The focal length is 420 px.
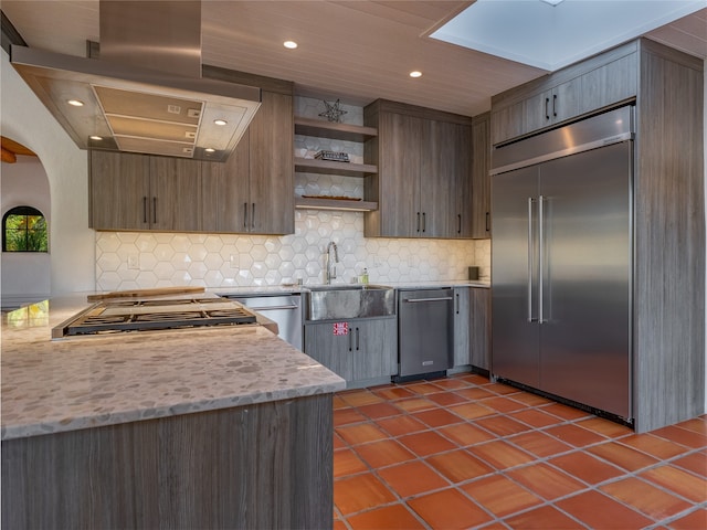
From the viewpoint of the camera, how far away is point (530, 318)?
11.1 feet

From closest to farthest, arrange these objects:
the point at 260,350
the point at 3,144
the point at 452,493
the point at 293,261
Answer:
the point at 260,350 < the point at 452,493 < the point at 3,144 < the point at 293,261

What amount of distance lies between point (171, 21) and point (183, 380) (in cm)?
144

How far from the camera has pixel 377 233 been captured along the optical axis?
399 centimetres

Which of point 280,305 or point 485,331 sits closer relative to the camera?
point 280,305

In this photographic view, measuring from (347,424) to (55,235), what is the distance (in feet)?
8.27

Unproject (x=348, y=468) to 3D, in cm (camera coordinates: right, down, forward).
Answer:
(-3, 111, 227)

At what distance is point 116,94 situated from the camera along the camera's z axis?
1.50 m

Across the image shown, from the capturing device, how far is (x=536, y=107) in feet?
11.2

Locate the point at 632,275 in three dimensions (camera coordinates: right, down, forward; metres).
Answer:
(1.82, 0.07, 2.71)

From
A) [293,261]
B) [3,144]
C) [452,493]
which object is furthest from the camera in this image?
[293,261]

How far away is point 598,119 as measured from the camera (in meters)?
2.92

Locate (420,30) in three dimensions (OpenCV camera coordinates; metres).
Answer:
(0.43, -1.51, 2.68)

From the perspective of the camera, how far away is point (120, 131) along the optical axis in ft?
6.29

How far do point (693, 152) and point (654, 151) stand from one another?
1.59ft

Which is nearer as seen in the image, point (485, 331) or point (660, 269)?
point (660, 269)

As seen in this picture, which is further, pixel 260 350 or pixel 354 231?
pixel 354 231

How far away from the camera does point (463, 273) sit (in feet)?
15.8

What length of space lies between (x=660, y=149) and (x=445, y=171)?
187 centimetres

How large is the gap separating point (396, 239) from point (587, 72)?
85.5 inches

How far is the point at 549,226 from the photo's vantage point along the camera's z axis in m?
3.24

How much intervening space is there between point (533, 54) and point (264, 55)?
6.66 ft

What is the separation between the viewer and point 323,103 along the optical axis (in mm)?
4012
